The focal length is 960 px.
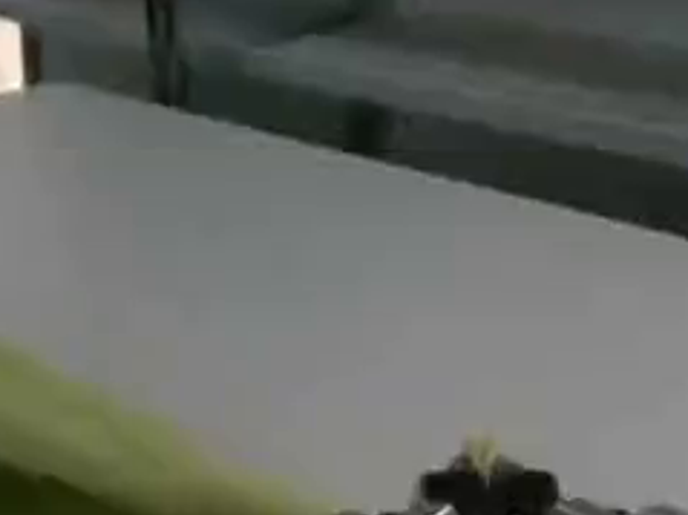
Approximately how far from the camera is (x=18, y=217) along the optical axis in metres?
0.633

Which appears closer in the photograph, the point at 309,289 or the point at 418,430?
the point at 418,430

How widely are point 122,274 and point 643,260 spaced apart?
0.301m

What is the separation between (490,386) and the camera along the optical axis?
434 mm

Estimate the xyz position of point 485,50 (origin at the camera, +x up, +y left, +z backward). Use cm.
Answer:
(29.4, -20.3, -135.1)

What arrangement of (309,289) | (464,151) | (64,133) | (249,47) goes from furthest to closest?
1. (464,151)
2. (249,47)
3. (64,133)
4. (309,289)

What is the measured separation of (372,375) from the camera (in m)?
0.445

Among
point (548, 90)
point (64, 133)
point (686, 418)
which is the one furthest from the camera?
point (548, 90)

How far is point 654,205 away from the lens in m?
1.370

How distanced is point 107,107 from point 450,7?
0.819m

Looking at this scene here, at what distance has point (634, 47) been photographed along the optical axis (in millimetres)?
1326

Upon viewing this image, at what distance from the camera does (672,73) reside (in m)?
1.215

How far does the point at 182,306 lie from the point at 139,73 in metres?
1.567

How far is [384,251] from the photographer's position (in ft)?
1.888

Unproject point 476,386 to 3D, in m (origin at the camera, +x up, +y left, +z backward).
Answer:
(-0.060, -0.062, -0.434)

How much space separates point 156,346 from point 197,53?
92.2 centimetres

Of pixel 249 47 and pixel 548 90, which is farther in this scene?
pixel 249 47

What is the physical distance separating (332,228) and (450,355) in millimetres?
169

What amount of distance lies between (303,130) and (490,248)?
100.1cm

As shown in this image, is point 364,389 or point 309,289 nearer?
point 364,389

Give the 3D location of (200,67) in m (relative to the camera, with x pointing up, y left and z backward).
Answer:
(0.258, 0.191, -1.343)

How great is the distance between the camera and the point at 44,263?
0.567 meters

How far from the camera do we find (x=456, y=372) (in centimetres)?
44.6
